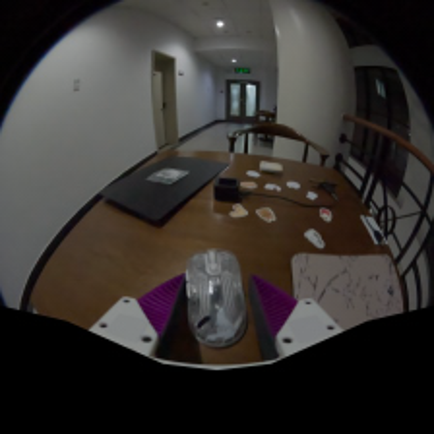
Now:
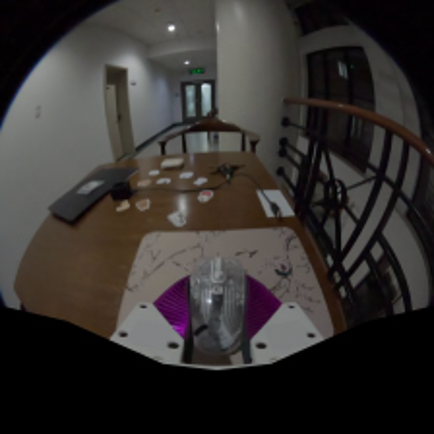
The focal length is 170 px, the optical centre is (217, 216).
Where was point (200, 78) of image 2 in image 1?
[246, 78]
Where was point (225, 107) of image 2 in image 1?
[284, 113]
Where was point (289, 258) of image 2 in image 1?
[392, 281]
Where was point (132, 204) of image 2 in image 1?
[251, 211]
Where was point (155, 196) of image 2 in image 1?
[275, 206]
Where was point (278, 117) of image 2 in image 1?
[336, 132]
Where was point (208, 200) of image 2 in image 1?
[330, 220]
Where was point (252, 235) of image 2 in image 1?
[373, 261]
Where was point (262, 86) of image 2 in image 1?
[324, 98]
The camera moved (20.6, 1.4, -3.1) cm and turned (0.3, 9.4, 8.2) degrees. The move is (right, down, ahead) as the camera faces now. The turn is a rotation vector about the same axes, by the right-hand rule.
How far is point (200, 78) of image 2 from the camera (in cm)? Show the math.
Same point in image 1: (246, 78)
Lens distortion: too large to triangulate
Depth ≈ 496.7 cm
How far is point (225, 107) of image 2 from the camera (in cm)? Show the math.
Same point in image 1: (284, 113)
Lens distortion: too large to triangulate
Depth ≈ 139.5 cm
